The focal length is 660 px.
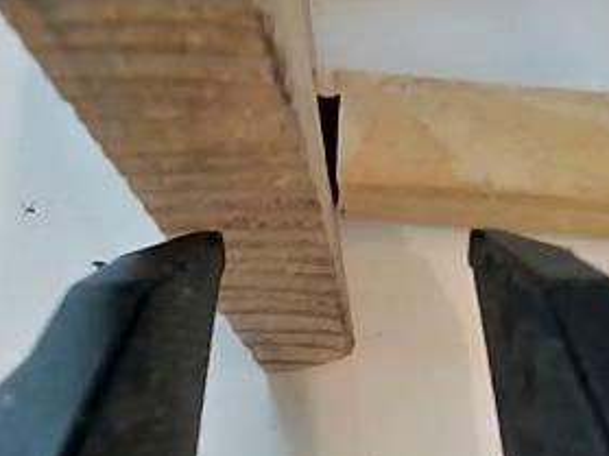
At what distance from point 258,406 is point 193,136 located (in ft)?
0.270

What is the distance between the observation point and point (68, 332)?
7.2 cm

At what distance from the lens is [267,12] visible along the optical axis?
0.067 metres

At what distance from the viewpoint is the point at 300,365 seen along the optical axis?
0.148 meters

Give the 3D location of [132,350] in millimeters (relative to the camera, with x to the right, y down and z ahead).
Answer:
(-18, 13, 71)

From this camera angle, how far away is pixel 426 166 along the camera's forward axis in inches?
6.09

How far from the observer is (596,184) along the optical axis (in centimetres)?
14.9

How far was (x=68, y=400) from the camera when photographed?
0.064m

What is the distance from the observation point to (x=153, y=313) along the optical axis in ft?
0.255

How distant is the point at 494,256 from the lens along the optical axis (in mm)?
91

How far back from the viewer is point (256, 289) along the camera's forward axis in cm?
12.0

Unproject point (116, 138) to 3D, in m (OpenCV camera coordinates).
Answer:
(-0.023, -0.011, 0.085)

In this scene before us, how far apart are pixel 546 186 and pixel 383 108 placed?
44 mm

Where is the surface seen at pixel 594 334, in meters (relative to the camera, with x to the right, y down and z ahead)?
(0.029, 0.011, 0.065)
